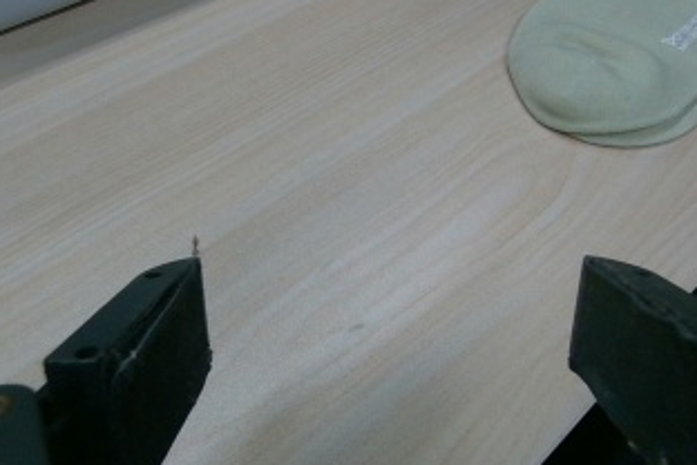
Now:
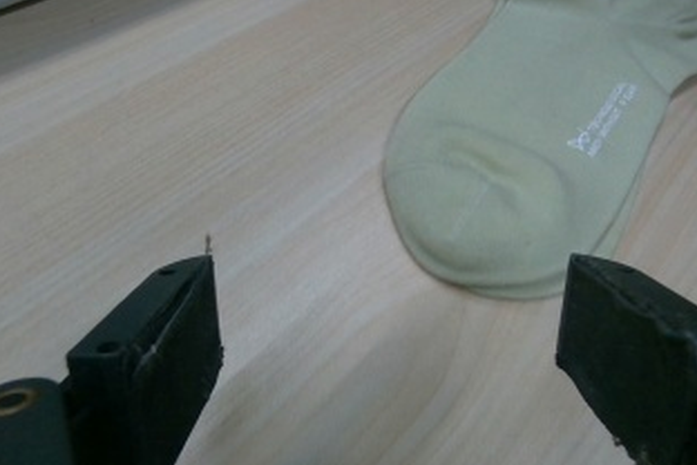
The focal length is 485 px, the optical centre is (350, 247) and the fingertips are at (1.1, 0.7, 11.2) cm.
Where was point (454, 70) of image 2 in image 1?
out of view
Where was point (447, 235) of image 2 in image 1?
[562, 93]
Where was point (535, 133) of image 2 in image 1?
[632, 32]
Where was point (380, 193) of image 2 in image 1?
[504, 75]
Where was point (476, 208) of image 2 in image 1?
[586, 74]
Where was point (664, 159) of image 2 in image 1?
out of view
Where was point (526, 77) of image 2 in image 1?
out of view
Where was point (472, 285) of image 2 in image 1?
[580, 132]
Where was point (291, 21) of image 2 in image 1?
out of view
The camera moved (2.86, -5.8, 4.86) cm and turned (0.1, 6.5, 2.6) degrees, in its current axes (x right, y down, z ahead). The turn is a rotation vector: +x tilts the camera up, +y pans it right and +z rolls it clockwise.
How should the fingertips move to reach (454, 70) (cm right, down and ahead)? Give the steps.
In image 1: out of view, so can't triangulate
Depth by eye ≈ 19.1 cm
Right of the camera = (x - centre x) * depth / focal length = (454 - 350) * 19.1 / 485 = 4.1 cm
Down from the camera = (y - centre y) * depth / focal length = (70 - 247) * 19.1 / 485 = -7.0 cm
From the fingertips = (right, down, depth) - fingertips = (4.1, -7.0, 19.1) - (1.1, 0.7, 11.2) = (3.0, -7.7, 7.9) cm
Would closing now pinch that exact spot? no
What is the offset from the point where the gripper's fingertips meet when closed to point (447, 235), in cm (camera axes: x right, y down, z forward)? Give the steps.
In image 1: (562, 93)
Lens distortion: small
Without the rotation = (562, 93) rotated by (-0.1, -6.5, -2.6) degrees = (492, 92)
Parallax in y = 92 - 235 = -143 px
Pixels from centre = 92 - 247 = -155 px
Depth = (focal length * move down - pixels from centre * move ahead) / parallax = (485 * (-5.8) - (-155) * 4.86) / (-143) = (-2813 - (-753.3)) / (-143) = -2059.7 / (-143) = 14.4 cm
Right of the camera = (x - centre x) * depth / focal length = (447 - 350) * 14.4 / 485 = 2.9 cm
Down from the camera = (y - centre y) * depth / focal length = (235 - 247) * 14.4 / 485 = -0.4 cm
From the fingertips = (right, down, depth) - fingertips = (2.9, -0.4, 14.4) - (1.1, 0.7, 11.2) = (1.8, -1.1, 3.2) cm
Would closing now pinch that exact spot? no
